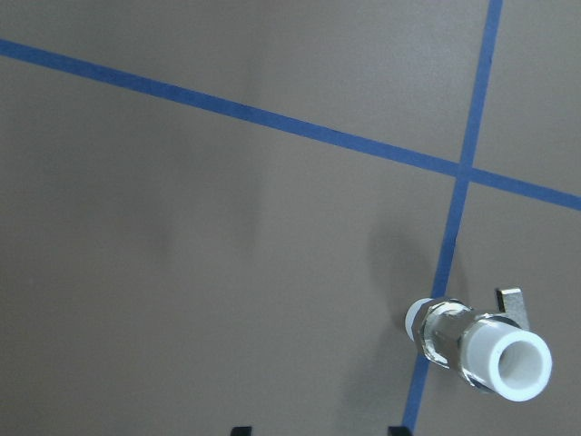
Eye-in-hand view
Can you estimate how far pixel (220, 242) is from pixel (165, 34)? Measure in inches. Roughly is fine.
About 6 inches.
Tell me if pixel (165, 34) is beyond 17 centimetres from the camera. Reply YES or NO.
YES
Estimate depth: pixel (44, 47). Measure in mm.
Looks like 270 millimetres.
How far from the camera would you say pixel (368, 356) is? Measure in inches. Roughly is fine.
Estimated at 11 inches.
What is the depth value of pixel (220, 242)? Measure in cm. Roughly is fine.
Somewhere near 28 centimetres.
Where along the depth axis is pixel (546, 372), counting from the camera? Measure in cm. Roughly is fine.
Close to 20 centimetres.
